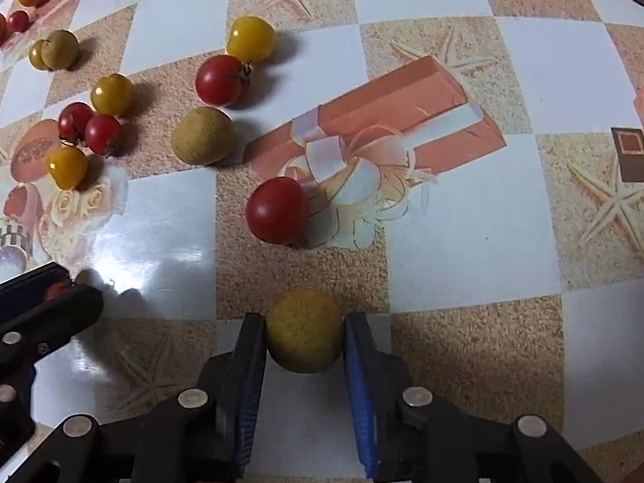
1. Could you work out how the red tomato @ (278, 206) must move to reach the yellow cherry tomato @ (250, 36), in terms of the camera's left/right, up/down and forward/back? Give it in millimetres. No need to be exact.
left: 14 mm; up: 75 mm; forward: 20 mm
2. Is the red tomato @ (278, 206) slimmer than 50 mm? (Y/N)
Y
